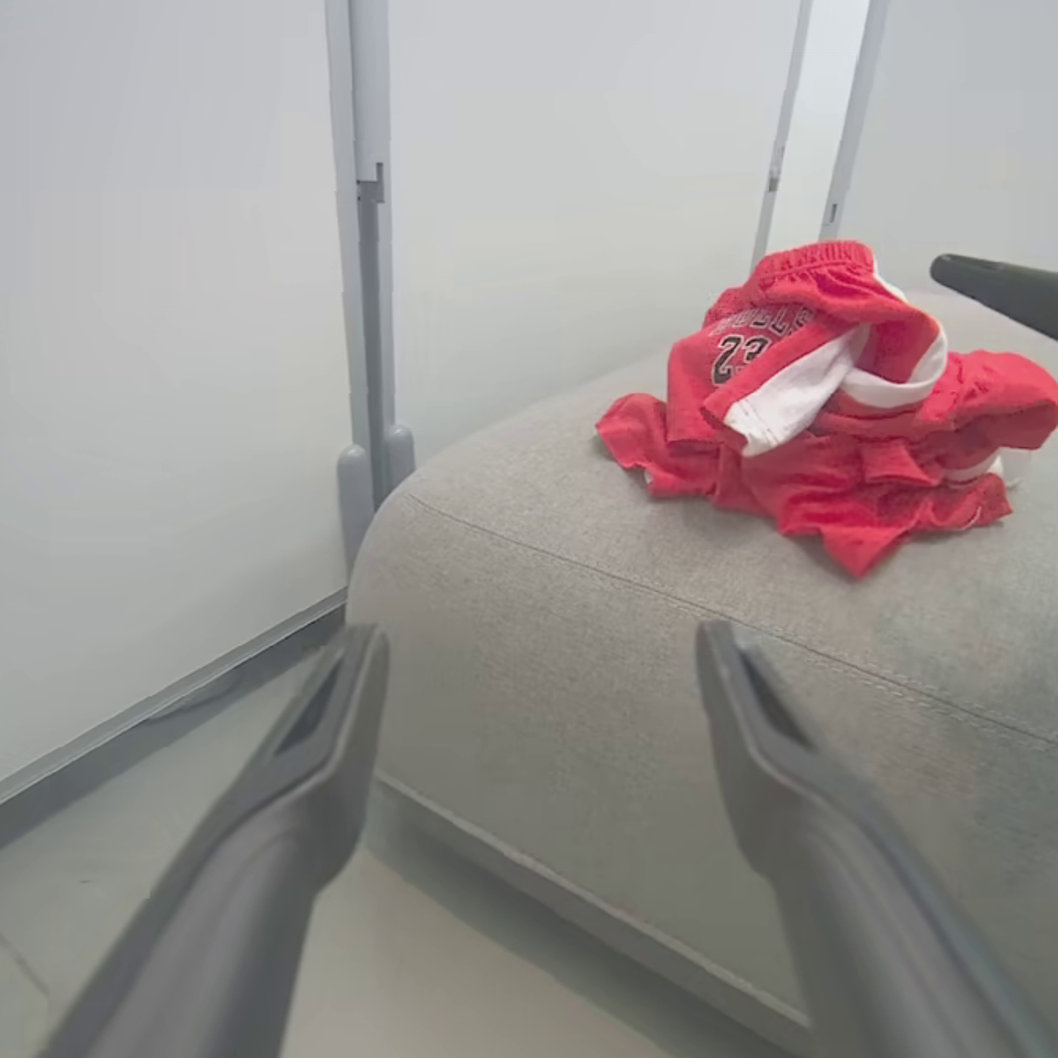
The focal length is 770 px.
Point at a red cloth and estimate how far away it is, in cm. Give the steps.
Pixel: (851, 480)
Opposite edges: (701, 331), (979, 523)
Size in the image = sqrt((979 - 701)^2 + (523 - 331)^2) = 338 px
True size ≈ 19.2 cm
Depth = focal length * true size / size in the image = 770 * 19.2 / 338 = 43.7 cm
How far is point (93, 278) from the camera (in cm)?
54.1
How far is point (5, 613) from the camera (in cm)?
56.4
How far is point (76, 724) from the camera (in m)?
0.646
